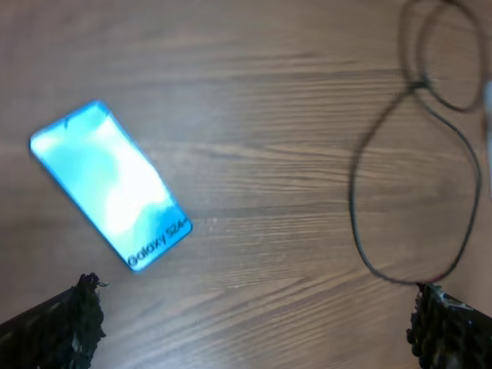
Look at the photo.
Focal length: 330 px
I need to move sideways to line up with the phone at (109, 197), and the move is 14.4 centimeters to the left.
Measured along the approach axis, the fingertips are short of the phone at (109, 197) by 20.7 centimeters.
